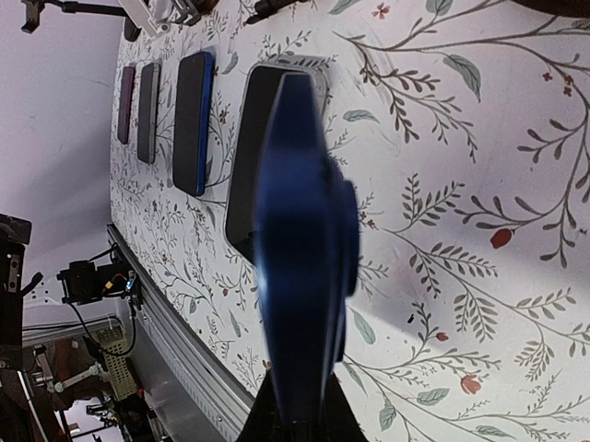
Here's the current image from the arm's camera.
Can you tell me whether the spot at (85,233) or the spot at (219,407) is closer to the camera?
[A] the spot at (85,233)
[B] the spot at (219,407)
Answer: B
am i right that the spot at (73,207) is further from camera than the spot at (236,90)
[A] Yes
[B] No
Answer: A
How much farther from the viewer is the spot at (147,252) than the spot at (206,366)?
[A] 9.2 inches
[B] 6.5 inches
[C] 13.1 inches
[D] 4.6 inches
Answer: D
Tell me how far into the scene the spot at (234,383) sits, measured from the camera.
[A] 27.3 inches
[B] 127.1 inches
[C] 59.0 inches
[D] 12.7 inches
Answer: D
